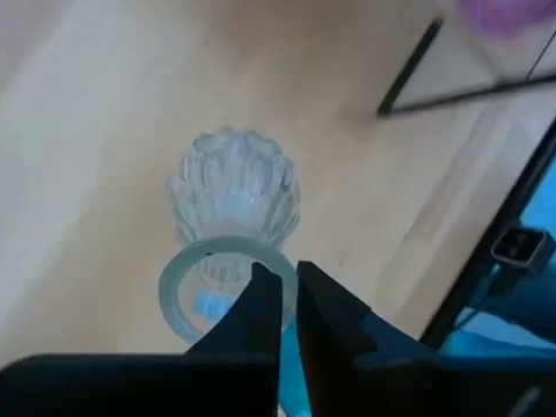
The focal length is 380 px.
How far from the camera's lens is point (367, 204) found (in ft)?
1.303

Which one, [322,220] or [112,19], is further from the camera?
[322,220]

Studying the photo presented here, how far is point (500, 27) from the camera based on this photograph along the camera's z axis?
1.416ft

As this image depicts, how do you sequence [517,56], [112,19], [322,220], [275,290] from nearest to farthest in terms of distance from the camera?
[275,290] < [112,19] < [322,220] < [517,56]

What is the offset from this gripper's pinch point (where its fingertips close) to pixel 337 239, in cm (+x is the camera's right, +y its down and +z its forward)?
(5.8, 1.1, 28.0)

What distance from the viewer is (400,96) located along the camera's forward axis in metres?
0.396

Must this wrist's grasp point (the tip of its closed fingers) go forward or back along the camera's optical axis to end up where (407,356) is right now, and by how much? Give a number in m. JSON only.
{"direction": "back", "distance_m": 0.052}

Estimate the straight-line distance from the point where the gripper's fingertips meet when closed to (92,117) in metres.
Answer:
0.258

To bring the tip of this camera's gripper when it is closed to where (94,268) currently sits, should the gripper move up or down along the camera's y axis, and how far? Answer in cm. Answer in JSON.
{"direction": "down", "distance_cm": 3.1}

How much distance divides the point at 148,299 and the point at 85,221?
0.289 ft

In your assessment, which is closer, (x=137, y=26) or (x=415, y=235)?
(x=137, y=26)

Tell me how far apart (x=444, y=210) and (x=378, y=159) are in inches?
4.19

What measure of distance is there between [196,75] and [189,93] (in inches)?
0.64

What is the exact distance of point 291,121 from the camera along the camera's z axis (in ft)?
1.169

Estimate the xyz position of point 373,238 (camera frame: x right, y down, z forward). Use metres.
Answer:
(0.100, 0.031, 0.405)

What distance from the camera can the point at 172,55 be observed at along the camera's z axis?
31.1 cm

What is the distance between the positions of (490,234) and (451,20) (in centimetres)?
24.3

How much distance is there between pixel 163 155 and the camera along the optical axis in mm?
319

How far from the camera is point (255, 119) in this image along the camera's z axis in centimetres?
34.3

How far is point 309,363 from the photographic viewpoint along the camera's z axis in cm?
8.4

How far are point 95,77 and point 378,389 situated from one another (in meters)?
0.319

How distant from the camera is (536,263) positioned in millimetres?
412

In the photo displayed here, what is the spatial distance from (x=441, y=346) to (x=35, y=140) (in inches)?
18.39

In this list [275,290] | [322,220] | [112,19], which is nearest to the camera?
[275,290]

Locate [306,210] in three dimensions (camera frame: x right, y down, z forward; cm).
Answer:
(2.7, 0.2, 37.3)

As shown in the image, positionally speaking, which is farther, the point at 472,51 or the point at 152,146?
the point at 472,51

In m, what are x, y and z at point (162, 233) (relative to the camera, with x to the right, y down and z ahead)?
(-0.103, 0.022, 0.326)
